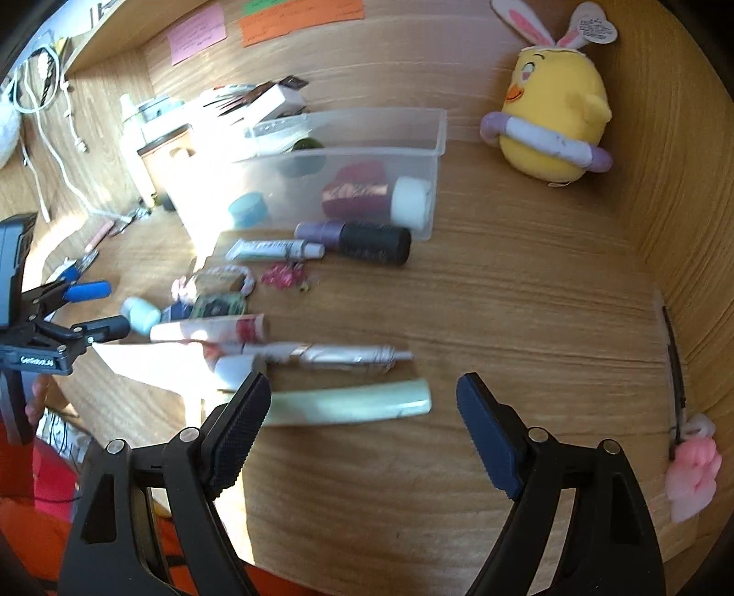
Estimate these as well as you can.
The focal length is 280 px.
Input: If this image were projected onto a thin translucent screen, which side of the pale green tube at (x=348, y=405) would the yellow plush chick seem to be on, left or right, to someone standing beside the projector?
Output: right
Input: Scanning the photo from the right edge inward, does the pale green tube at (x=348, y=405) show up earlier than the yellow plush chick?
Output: no
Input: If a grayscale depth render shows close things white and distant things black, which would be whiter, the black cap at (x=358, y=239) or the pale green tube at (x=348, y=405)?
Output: the pale green tube
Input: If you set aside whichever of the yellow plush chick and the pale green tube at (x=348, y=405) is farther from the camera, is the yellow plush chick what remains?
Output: no
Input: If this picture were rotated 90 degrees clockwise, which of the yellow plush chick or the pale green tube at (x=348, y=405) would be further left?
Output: the pale green tube
